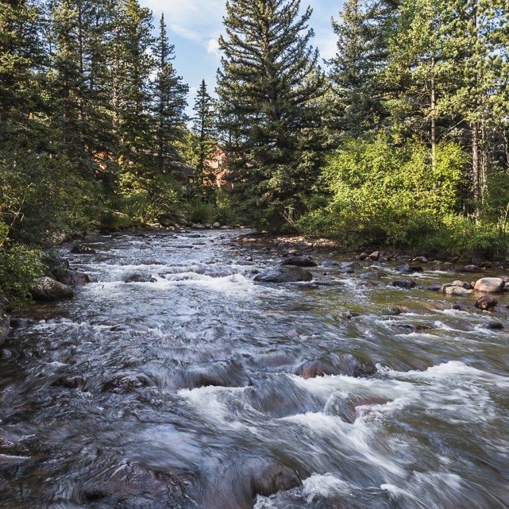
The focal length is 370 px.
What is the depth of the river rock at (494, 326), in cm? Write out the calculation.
Edge pixels: (482, 325), (504, 326)
Actual span ≈ 38.1 cm
Span in the image = sqrt((504 - 482)^2 + (326 - 325)^2) = 22 px
Distance from the camera = focal length * actual span / span in the image = 370 * 38.1 / 22 = 640.8 cm
